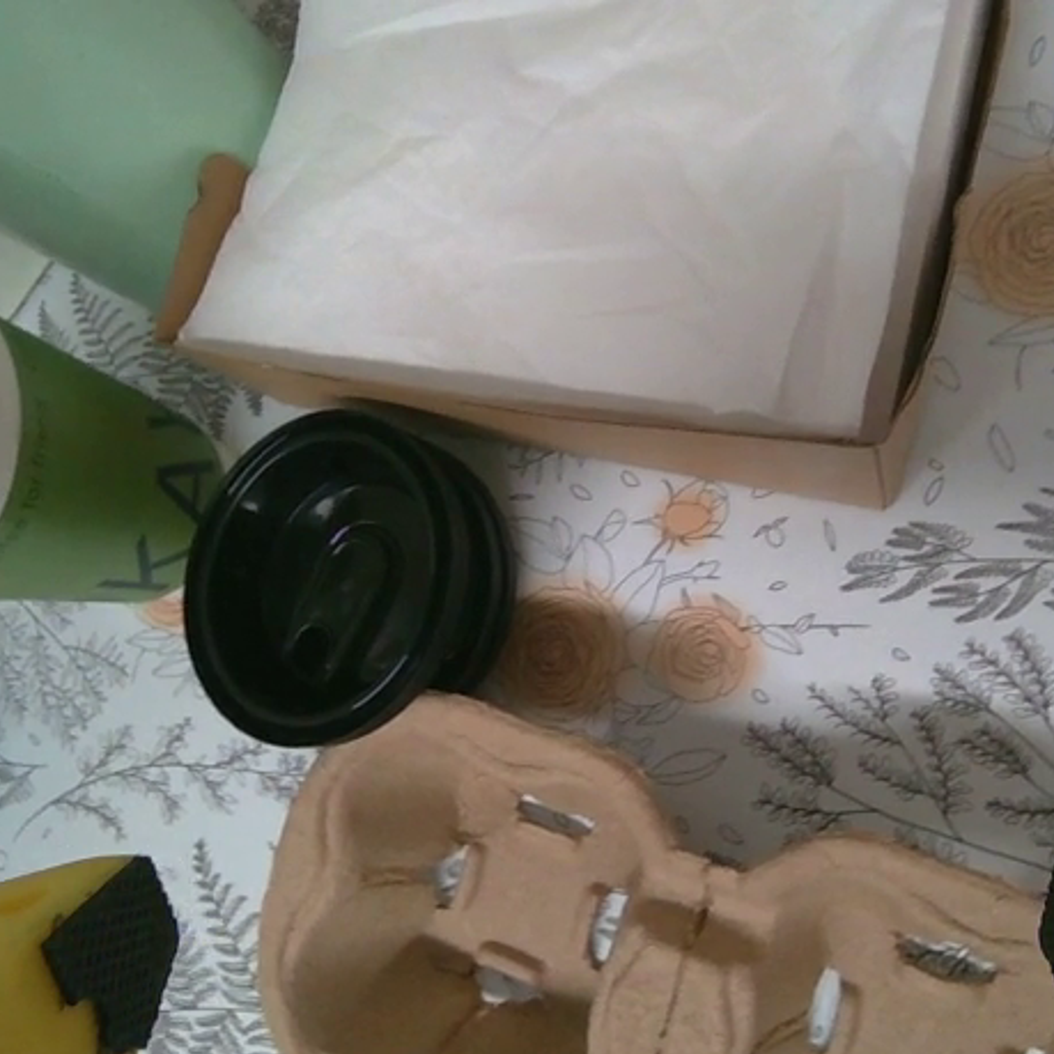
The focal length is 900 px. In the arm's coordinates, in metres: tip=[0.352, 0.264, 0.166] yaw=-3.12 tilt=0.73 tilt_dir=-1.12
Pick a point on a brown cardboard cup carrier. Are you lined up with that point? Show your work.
Brown cardboard cup carrier: at (662, 921)
Spot straight below the gripper: (811, 803)
Error right in the image: about -0.028 m
Error up in the image: about -0.022 m
Image right, in the arm's axes = (cos(yaw), sin(yaw)) = (cos(-3.12), sin(-3.12)) = (-1.000, -0.022)
Image up, in the arm's axes = (-sin(yaw), cos(yaw)) = (0.022, -1.000)
Move = error right * image right + error up * image up = -0.028 * (-1.000, -0.022) + (-0.022) * (0.022, -1.000) = (0.028, 0.023) m
New position = tip + move = (0.352, 0.264) + (0.028, 0.023) = (0.380, 0.287) m
Distance to move = sqrt(0.028^2 + 0.023^2) = 0.036 m
Lined up (within 0.02 m)? 0.036 >= 0.02, so no
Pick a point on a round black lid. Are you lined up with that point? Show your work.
Round black lid: at (343, 577)
Spot straight below the gripper: (811, 803)
Error right in the image: about -0.121 m
Error up in the image: about 0.064 m
Image right, in the arm's axes = (cos(yaw), sin(yaw)) = (cos(-3.12), sin(-3.12)) = (-1.000, -0.022)
Image up, in the arm's axes = (-sin(yaw), cos(yaw)) = (0.022, -1.000)
Move = error right * image right + error up * image up = -0.121 * (-1.000, -0.022) + 0.064 * (0.022, -1.000) = (0.122, -0.061) m
New position = tip + move = (0.352, 0.264) + (0.122, -0.061) = (0.474, 0.203) m
Distance to move = sqrt(0.122^2 + (-0.061)^2) = 0.136 m
Lined up (within 0.02 m)? 0.136 >= 0.02, so no
